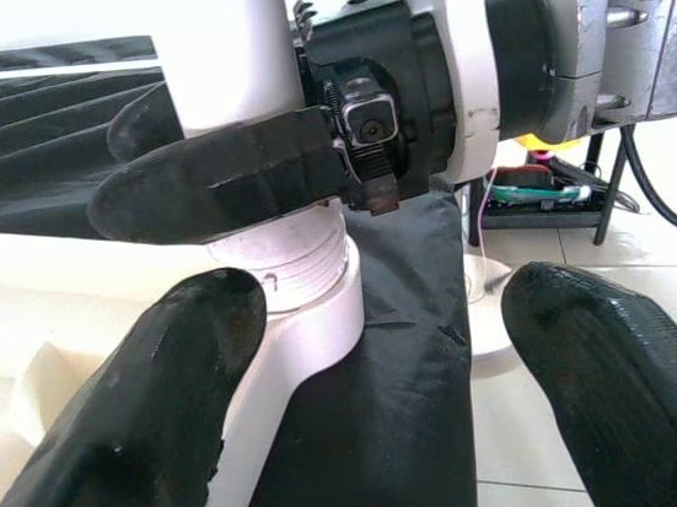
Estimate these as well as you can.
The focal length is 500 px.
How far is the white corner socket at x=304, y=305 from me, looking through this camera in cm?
21.5
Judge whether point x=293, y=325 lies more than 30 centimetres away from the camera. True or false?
False
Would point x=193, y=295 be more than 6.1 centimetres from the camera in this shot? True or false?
True
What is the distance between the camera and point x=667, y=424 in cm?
5.9
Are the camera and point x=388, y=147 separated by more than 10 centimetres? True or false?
True
